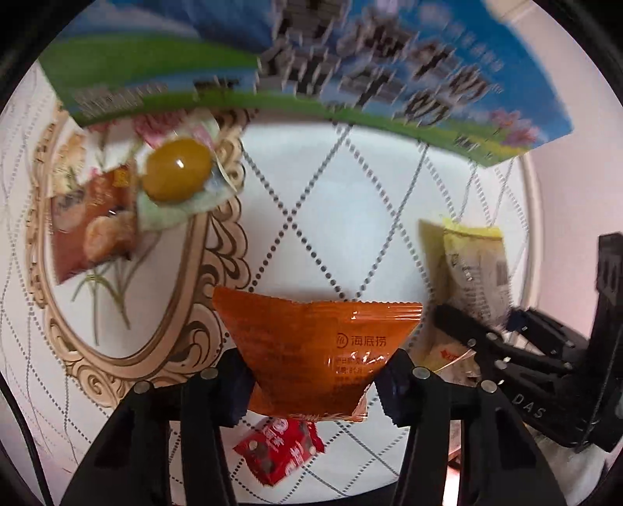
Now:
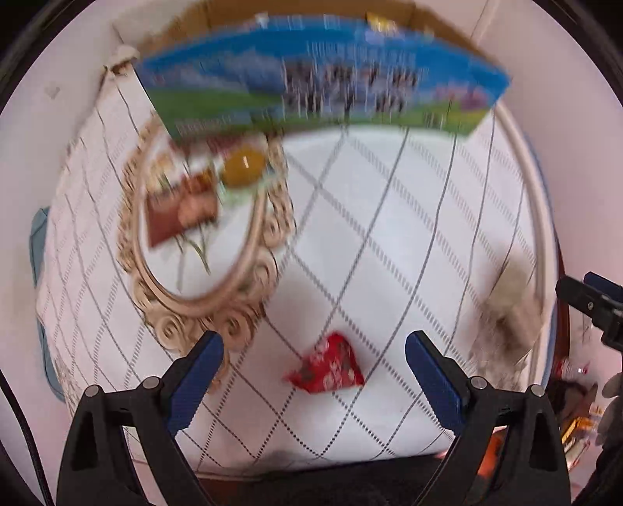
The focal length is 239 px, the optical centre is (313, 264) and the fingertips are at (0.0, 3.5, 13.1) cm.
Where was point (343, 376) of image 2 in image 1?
[304, 455]
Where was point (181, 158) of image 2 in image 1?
[94, 144]
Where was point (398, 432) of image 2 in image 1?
[356, 481]
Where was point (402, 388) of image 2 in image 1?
[364, 449]
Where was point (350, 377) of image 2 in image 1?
[311, 452]
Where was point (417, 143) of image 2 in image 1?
[431, 166]
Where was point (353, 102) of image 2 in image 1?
[377, 93]
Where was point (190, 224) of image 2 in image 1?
[98, 256]
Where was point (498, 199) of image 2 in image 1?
[500, 249]
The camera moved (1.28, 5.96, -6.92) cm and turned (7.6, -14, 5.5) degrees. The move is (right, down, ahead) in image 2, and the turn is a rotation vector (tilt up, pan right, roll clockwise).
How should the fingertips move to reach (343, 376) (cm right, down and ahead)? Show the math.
Match in image 1: (304, 455)
Lens distortion: too large to triangulate
Depth ~ 18.9 cm
Right of the camera ~ 2.6 cm
Down from the camera ~ 9.7 cm
From the fingertips = (right, down, depth) - fingertips = (2.6, 9.7, 18.9) - (0.0, 3.5, 13.1) = (2.6, 6.2, 5.8) cm
Would closing now pinch that exact spot? no
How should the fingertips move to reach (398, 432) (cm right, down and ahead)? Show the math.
Match in image 1: (356, 481)
Lens distortion: too large to triangulate
Depth ~ 18.5 cm
Right of the camera ~ 8.6 cm
Down from the camera ~ 16.9 cm
From the fingertips = (right, down, depth) - fingertips = (8.6, 16.9, 18.5) - (0.0, 3.5, 13.1) = (8.6, 13.4, 5.4) cm
Would closing now pinch that exact spot? no
